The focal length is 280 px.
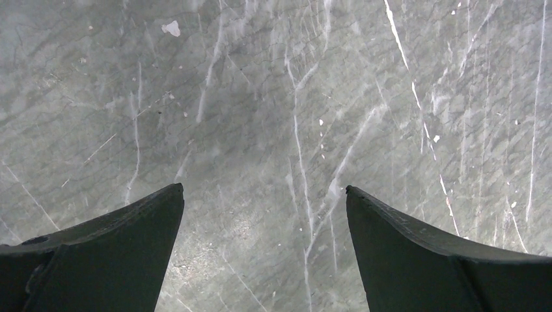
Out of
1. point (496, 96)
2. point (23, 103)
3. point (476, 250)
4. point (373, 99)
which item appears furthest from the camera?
point (496, 96)

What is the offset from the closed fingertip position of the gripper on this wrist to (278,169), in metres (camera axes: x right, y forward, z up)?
(0.009, 0.087, 0.008)

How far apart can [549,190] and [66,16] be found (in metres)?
0.511

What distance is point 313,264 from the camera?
25.6 cm

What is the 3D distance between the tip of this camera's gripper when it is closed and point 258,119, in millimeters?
92

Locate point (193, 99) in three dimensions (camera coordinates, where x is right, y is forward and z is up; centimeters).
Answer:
(-6.1, 21.1, 4.4)

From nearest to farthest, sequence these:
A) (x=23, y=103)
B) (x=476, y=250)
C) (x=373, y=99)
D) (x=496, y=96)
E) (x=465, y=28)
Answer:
1. (x=476, y=250)
2. (x=23, y=103)
3. (x=373, y=99)
4. (x=465, y=28)
5. (x=496, y=96)

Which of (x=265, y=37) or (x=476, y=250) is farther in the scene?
(x=265, y=37)

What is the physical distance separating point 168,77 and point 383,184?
0.210 metres

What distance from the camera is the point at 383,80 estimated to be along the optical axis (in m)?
0.255

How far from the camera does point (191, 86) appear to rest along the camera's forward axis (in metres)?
0.210

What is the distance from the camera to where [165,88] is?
0.205 metres

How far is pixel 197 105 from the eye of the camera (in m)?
0.213

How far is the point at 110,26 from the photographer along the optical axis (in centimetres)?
19.1

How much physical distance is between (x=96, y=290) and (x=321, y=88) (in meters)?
0.208

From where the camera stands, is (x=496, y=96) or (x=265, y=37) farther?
(x=496, y=96)

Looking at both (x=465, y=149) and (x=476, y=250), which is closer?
(x=476, y=250)

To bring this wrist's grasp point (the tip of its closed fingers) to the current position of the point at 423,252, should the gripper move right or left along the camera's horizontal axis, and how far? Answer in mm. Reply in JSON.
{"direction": "right", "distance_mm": 44}

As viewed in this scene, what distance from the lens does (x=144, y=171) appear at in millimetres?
207

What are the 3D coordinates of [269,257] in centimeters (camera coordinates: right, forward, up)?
(-0.5, 24.3, -8.6)

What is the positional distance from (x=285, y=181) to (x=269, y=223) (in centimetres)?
3.9

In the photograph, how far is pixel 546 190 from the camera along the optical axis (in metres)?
0.335

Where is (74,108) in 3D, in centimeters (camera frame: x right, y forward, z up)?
(-13.7, 19.0, 3.4)

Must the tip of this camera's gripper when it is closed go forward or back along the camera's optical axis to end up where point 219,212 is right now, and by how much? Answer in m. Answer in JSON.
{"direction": "forward", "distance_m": 0.077}

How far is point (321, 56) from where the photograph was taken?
0.774ft

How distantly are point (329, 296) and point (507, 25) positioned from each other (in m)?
0.331

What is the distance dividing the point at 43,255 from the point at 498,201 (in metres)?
0.396
